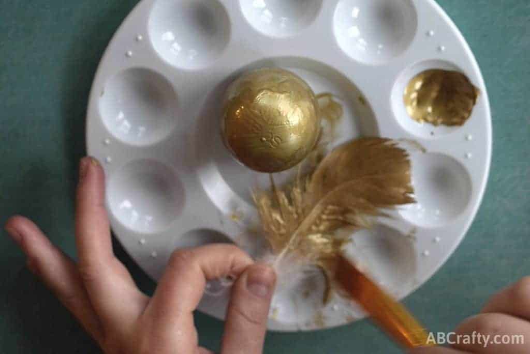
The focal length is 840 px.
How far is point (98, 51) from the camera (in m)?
0.351
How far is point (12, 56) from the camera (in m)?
0.355
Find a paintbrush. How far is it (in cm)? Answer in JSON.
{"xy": [381, 306], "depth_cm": 33.8}
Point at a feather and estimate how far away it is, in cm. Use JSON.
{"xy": [333, 202], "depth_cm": 34.4}
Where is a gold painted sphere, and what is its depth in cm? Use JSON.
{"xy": [269, 119], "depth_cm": 30.5}
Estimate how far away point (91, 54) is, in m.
0.351
